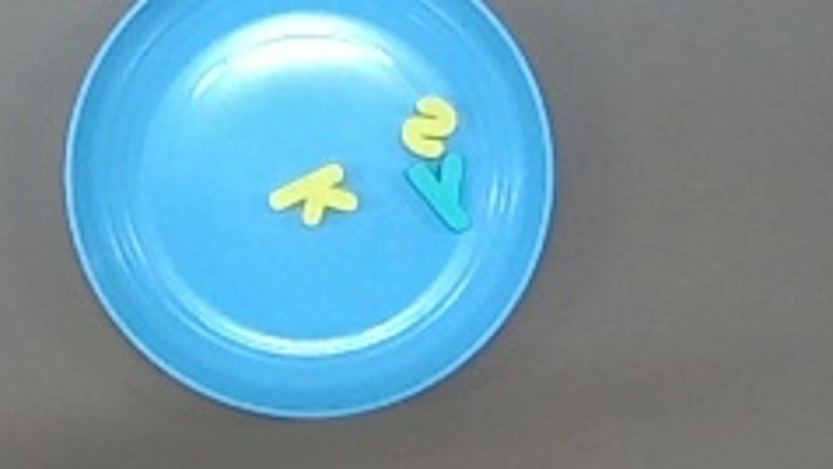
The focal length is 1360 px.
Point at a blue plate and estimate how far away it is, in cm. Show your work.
Pixel: (309, 162)
Edges: (68, 175), (551, 175)
Span in pixels = 551 - 68 = 483 px
Physical span ≈ 19.6 cm
Depth = focal length × physical span / span in pixels = 1360 × 19.6 / 483 = 55.2 cm
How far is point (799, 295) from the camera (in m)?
0.576
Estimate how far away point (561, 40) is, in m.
0.567
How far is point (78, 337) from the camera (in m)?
0.582
